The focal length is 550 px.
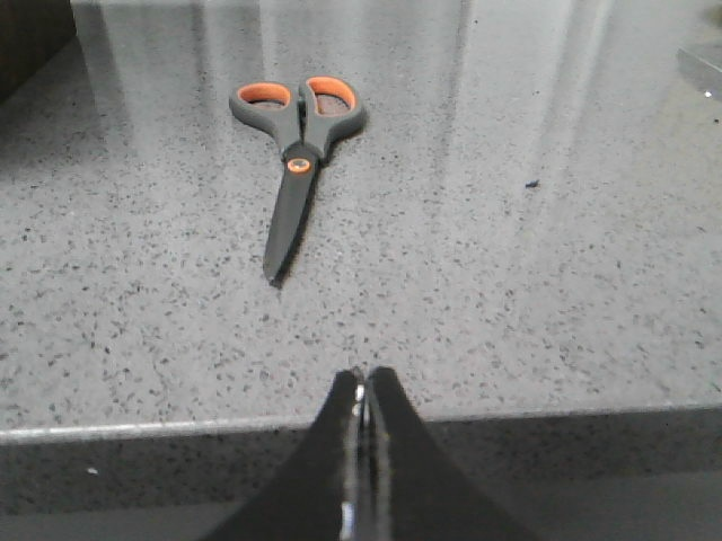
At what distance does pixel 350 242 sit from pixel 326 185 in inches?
1.97

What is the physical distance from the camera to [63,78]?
0.369 metres

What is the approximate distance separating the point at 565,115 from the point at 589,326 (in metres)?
0.205

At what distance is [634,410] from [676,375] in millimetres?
24

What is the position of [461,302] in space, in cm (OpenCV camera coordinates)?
(3.6, 1.7, 20.8)

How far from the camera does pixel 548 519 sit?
176mm

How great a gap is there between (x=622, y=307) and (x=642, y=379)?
36 millimetres

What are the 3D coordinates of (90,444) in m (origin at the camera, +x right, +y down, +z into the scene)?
(-0.078, 0.053, 0.158)

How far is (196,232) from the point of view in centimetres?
23.8

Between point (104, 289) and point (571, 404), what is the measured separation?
167 mm

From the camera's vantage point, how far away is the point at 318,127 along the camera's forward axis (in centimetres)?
30.5

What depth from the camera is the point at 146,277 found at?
21.2 cm

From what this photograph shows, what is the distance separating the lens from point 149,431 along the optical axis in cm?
15.9

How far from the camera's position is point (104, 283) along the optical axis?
20.8 cm

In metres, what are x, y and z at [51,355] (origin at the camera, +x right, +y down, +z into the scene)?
(-0.101, 0.031, 0.179)

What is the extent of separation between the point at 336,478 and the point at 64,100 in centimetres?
34.6

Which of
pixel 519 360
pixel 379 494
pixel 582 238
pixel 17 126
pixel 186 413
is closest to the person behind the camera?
pixel 379 494

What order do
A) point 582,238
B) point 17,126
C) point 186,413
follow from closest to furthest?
point 186,413 → point 582,238 → point 17,126

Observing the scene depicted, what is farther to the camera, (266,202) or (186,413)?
(266,202)

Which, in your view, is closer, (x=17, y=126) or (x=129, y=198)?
(x=129, y=198)

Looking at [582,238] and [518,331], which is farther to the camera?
[582,238]

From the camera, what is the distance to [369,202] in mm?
264

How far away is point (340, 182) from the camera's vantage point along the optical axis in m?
0.278
